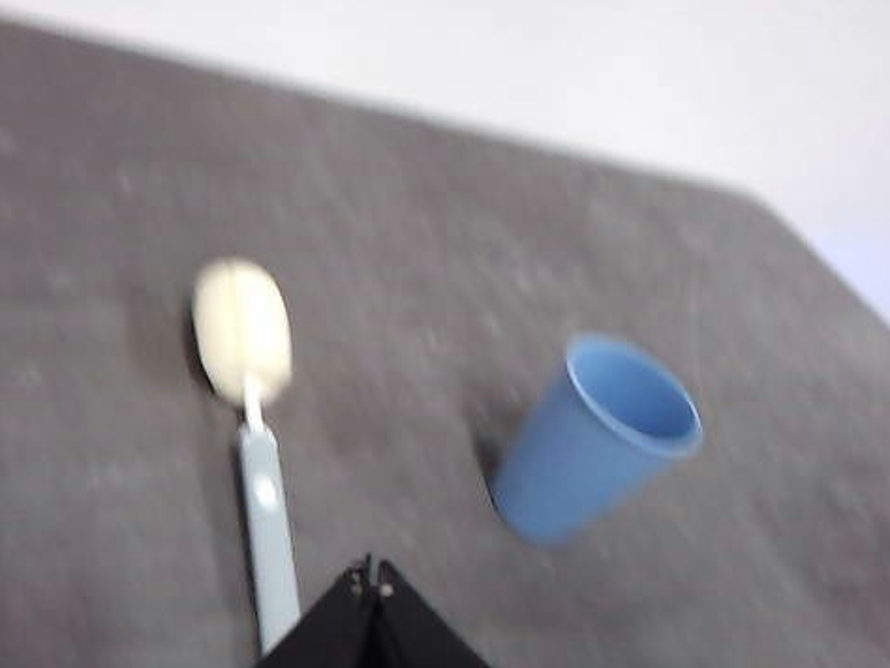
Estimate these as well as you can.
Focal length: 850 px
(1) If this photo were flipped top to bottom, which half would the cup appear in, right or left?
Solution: right
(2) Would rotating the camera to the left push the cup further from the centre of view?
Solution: yes
